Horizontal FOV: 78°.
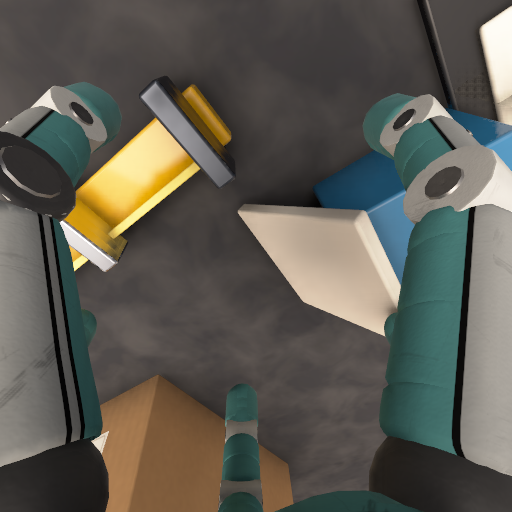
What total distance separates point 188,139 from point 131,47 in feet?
0.21

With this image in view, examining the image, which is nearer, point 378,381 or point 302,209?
point 302,209

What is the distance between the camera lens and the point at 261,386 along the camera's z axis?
0.33m

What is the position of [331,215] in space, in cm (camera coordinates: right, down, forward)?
(3.5, -1.9, 14.4)

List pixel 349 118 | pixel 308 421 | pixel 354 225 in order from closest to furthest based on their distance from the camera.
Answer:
1. pixel 354 225
2. pixel 349 118
3. pixel 308 421

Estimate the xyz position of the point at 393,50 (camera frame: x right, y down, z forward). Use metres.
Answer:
(0.075, -0.112, 0.172)

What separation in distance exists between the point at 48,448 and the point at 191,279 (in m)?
0.21

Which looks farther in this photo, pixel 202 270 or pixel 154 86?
pixel 202 270

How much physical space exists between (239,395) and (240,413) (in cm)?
1.1

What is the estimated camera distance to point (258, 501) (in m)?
0.13

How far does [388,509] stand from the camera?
32 millimetres

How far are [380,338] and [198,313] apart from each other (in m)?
0.17

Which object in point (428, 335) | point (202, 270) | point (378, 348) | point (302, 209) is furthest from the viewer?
point (378, 348)

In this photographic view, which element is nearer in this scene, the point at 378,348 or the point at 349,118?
the point at 349,118

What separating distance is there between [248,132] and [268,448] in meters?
0.39

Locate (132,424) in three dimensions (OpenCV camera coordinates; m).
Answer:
(-0.108, 0.148, 0.275)

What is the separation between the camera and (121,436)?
273 millimetres

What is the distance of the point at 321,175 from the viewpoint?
20.8 centimetres

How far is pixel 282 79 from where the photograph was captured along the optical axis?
0.18m

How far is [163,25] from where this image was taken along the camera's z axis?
6.27 inches

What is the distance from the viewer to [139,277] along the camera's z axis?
24.4 cm

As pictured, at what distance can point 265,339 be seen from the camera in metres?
0.29

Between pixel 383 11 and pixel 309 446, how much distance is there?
0.45 m
